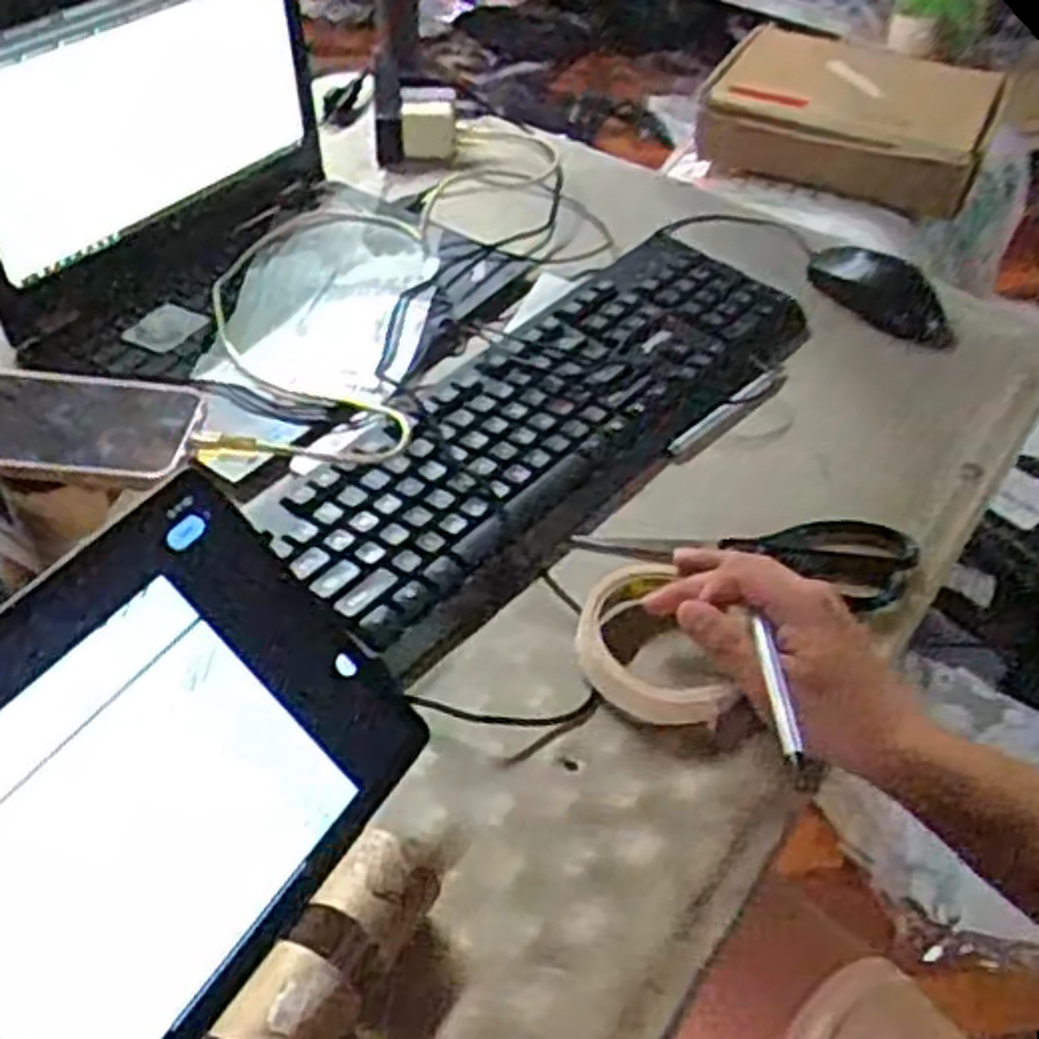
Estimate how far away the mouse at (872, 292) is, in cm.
82.0
